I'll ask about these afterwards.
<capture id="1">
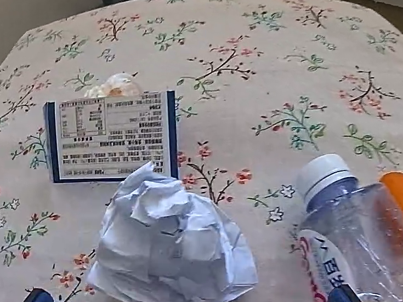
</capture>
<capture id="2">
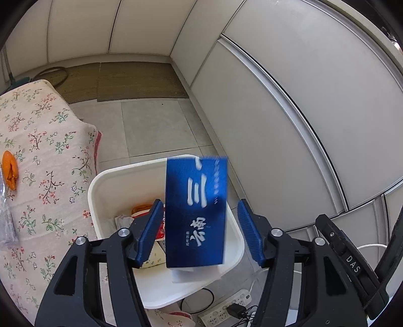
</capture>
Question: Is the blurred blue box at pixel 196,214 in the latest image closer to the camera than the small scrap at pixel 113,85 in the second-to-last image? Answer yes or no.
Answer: yes

